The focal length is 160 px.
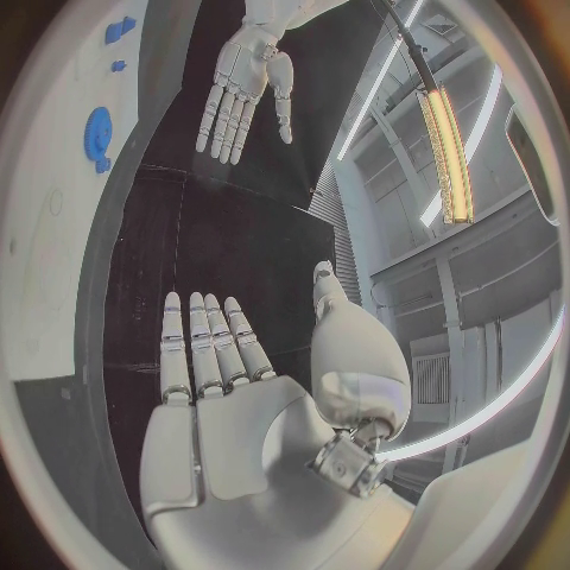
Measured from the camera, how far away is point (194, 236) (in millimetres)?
726

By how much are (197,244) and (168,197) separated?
10.87 inches

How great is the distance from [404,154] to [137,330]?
267.5cm

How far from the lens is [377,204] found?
213.7 centimetres

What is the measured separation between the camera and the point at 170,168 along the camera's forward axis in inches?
27.83

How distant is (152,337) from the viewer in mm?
595

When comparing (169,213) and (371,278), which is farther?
(371,278)

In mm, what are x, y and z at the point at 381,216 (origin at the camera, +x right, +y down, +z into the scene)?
(1552, -827, 2086)

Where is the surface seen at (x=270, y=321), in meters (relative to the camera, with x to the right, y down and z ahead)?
(-0.050, 0.157, 0.853)

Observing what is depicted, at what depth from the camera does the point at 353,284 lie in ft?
4.92

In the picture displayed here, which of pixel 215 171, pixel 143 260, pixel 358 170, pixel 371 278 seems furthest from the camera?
pixel 358 170

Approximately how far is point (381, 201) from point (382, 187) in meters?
0.18

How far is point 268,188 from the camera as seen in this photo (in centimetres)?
98.0

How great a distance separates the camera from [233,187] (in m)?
0.87

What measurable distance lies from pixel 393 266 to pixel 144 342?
228.0 cm

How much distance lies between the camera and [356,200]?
1.95m

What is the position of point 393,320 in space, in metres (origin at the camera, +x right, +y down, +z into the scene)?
(1.565, 0.389, 1.877)

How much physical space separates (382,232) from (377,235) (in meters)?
0.18

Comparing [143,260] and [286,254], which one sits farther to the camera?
[286,254]

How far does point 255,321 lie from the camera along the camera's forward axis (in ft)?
2.68

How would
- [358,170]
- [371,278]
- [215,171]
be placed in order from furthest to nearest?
[358,170] → [371,278] → [215,171]

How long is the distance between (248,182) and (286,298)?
2.024ft

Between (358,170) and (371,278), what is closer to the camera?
(371,278)
